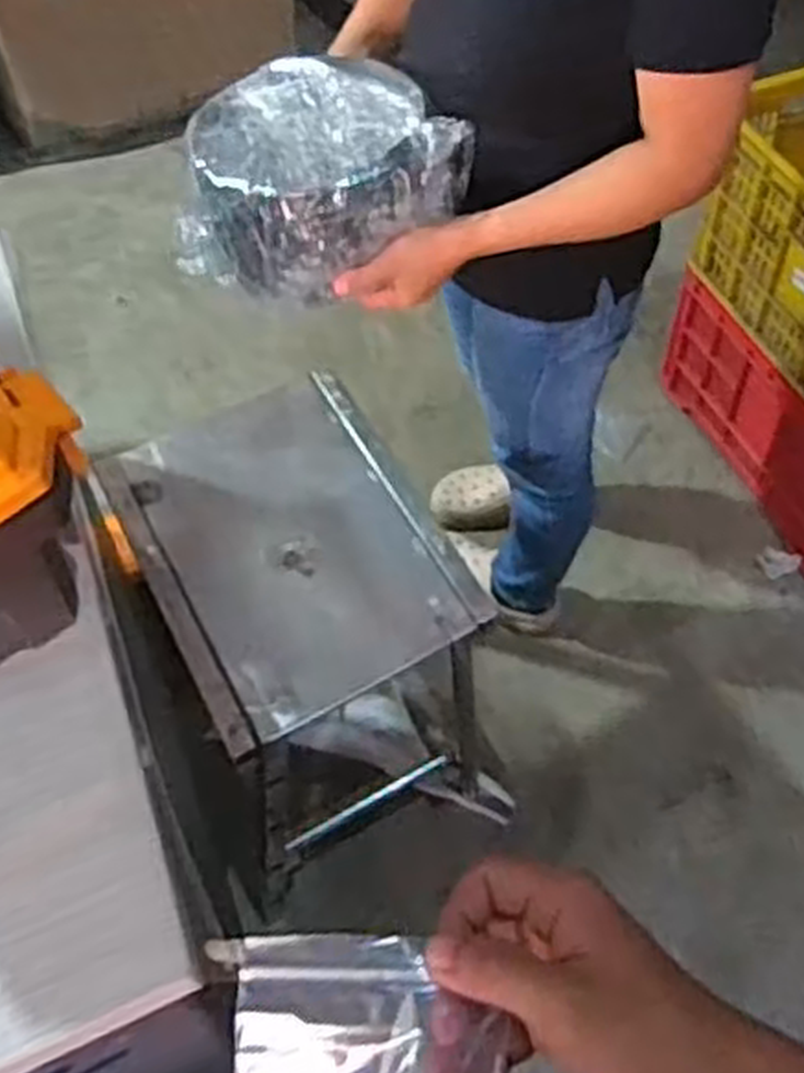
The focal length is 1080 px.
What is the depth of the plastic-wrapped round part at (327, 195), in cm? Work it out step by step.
Edge pixels: (186, 180), (470, 180)
Real size ≈ 24.8 cm
Size in pixels = 470 - 186 = 284 px
Distance = focal length * real size / size in pixels = 1080 * 24.8 / 284 = 94.3 cm
